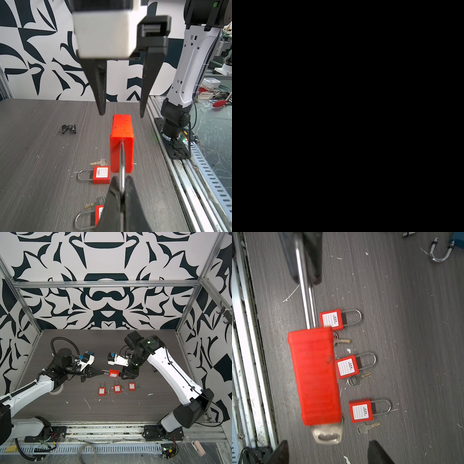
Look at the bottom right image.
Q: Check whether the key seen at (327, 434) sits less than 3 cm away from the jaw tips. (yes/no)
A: yes
